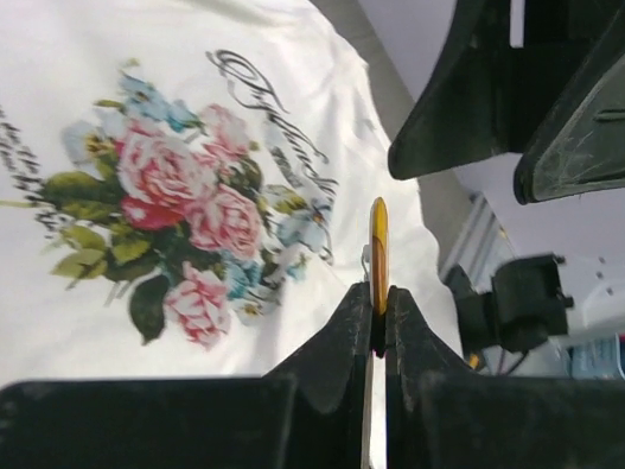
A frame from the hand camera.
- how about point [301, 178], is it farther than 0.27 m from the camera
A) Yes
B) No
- A)
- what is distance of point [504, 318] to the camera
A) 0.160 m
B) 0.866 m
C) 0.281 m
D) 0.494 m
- D)
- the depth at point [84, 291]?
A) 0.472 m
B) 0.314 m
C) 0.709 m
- B)
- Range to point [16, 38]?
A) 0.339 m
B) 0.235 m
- A)
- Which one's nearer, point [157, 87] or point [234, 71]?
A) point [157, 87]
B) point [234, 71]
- A)
